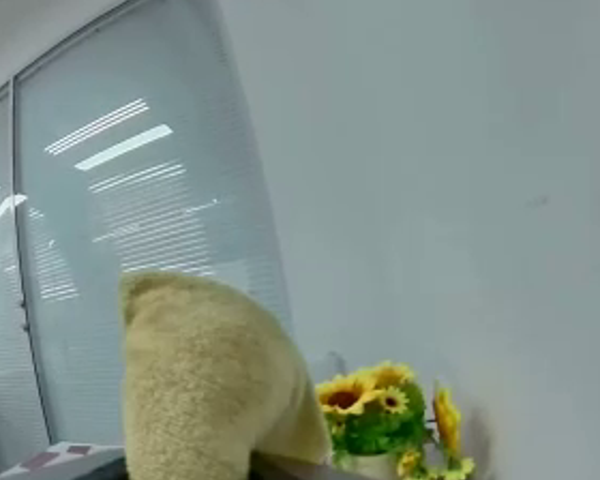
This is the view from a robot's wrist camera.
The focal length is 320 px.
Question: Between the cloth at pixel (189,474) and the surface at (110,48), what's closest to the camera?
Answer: The cloth at pixel (189,474)

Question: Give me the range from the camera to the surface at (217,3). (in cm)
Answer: Approx. 106.7 cm

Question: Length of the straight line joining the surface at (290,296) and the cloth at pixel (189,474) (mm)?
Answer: Approx. 829 mm

